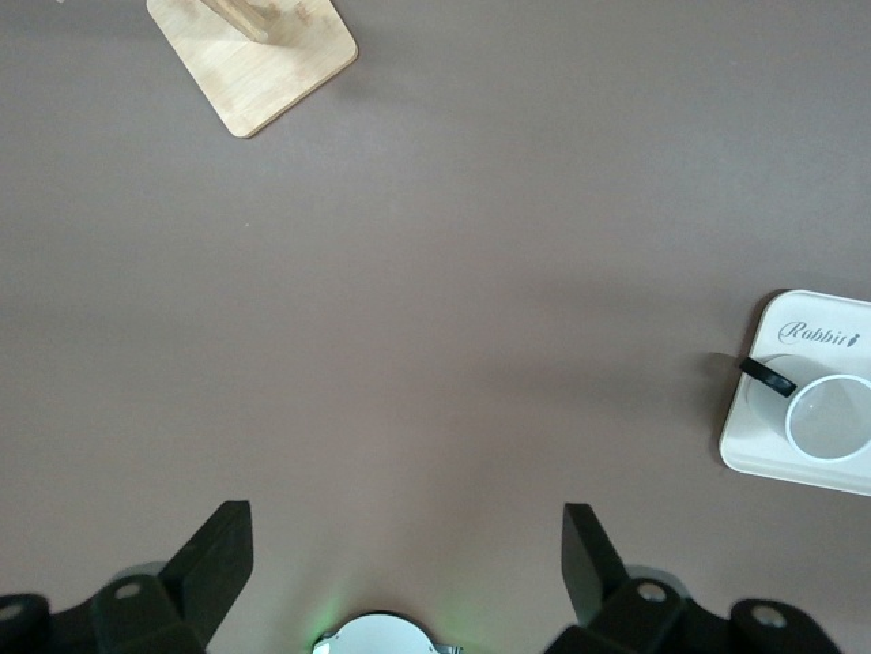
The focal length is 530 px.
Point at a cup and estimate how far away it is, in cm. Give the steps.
Location: (814, 405)
Endpoints: (805, 359), (805, 457)
Size in pixels = 457 - 359 = 98 px
True size ≈ 10.7 cm
Depth = focal length · true size / size in pixels = 530 · 10.7 / 98 = 57.9 cm
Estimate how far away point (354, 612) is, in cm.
69.5
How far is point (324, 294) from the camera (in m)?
0.600
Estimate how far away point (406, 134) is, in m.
0.557
